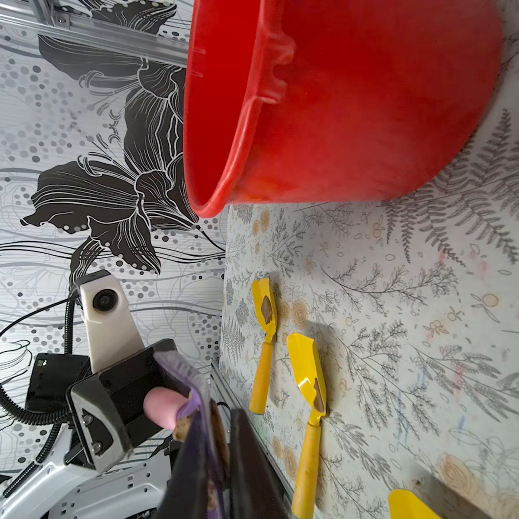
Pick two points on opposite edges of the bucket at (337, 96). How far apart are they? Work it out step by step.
Real span ≈ 24.5 cm
Edges: (184, 108), (485, 108)
Apparent span = 485 - 184 = 301 px
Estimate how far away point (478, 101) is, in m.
0.190
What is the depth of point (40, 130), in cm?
65.0
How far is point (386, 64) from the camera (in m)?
0.156
